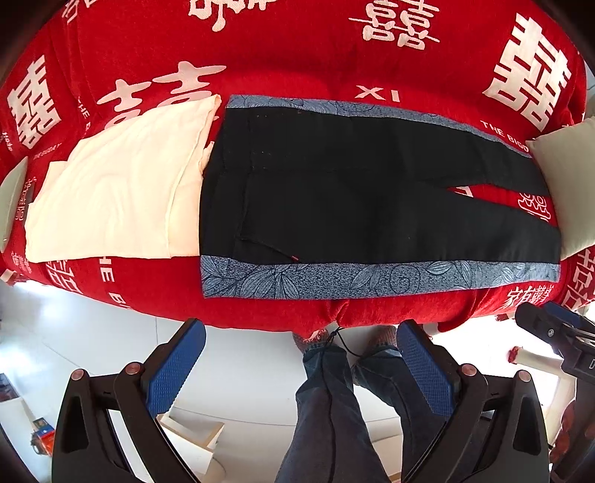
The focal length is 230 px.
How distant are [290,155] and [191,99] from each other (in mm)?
300

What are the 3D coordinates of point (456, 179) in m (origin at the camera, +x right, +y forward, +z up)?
(0.279, 0.325, 0.131)

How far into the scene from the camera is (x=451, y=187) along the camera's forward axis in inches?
12.79

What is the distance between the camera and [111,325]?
2.545ft

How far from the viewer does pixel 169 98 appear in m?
0.389

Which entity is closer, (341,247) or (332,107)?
(341,247)

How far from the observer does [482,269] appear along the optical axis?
30.0cm

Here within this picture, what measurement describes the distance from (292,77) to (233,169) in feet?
0.960

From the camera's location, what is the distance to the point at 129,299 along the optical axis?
1.145 ft

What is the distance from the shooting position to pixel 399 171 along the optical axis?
0.327 meters

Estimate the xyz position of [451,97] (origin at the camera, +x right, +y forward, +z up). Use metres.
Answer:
(0.389, 0.388, 0.400)

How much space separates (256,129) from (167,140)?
175mm

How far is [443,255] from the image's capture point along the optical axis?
30.6cm

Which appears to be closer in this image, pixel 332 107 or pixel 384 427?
pixel 332 107

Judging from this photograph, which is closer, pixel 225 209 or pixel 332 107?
pixel 225 209

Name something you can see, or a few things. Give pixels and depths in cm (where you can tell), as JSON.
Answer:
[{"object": "folded cream garment", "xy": [115, 190], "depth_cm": 32.2}, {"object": "pale cushion", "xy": [565, 186]}, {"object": "red cover", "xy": [298, 48]}]

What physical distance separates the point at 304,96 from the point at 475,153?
1.250 feet

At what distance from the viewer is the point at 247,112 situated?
1.128 ft
